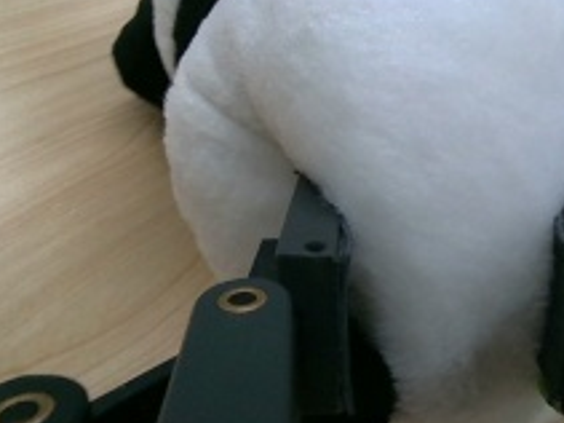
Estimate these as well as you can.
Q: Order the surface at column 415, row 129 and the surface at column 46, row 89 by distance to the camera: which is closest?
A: The surface at column 415, row 129.
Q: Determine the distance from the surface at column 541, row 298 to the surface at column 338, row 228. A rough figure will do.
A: 3 cm.
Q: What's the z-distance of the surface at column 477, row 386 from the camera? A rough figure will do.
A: 9 cm.
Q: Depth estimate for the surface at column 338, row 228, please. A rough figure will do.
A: 9 cm.
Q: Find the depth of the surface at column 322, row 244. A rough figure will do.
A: 8 cm.
